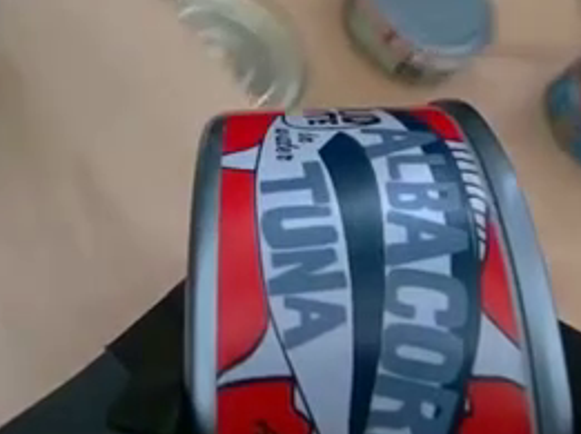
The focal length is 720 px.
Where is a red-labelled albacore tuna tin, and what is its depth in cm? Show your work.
Location: (375, 375)
Edge pixels: (187, 334), (556, 329)
Apparent size = √((556 − 187)² + (334 − 329)²) = 369 px
Real size ≈ 3.7 cm
Depth = focal length × real size / apparent size = 720 × 3.7 / 369 = 7.2 cm
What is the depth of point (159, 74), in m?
0.19
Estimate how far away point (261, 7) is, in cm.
35.8
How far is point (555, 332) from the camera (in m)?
0.07
